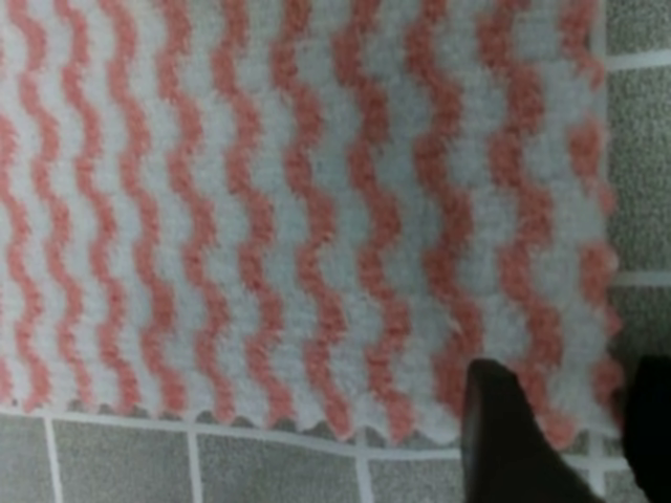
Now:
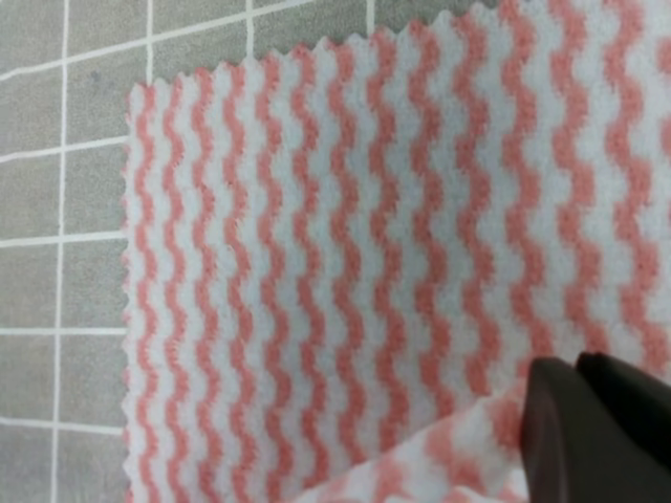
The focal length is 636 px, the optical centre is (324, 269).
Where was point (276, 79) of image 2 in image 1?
out of view
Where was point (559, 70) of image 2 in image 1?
out of view
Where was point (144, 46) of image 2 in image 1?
out of view
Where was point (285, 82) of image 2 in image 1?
out of view
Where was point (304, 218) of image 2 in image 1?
out of view
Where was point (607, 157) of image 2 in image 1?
out of view
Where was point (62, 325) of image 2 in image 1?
out of view
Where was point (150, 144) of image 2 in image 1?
out of view
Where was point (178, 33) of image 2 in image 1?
out of view
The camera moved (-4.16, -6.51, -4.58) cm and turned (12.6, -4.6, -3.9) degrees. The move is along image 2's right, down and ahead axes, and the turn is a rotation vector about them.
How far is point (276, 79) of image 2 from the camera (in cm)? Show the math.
Same point in image 1: out of view, so can't triangulate
Depth by eye ≈ 23.1 cm
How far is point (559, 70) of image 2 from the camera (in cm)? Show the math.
Same point in image 1: out of view, so can't triangulate
Depth by eye ≈ 18.7 cm
